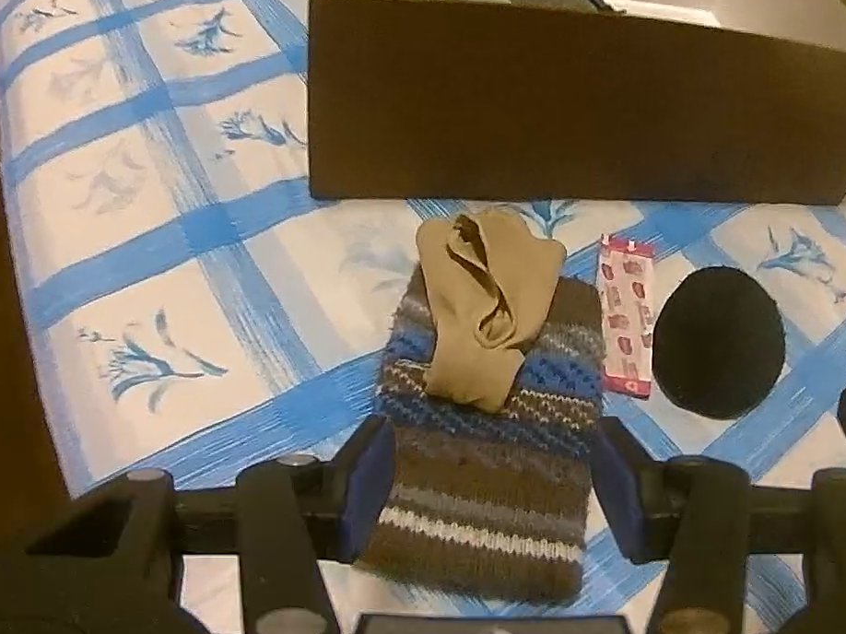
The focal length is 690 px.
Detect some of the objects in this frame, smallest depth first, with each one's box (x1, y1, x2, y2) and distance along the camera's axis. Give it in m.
1. striped knitted fabric: [362, 267, 604, 602], 0.241 m
2. beige cloth: [417, 208, 566, 412], 0.284 m
3. black round pad: [652, 267, 785, 419], 0.321 m

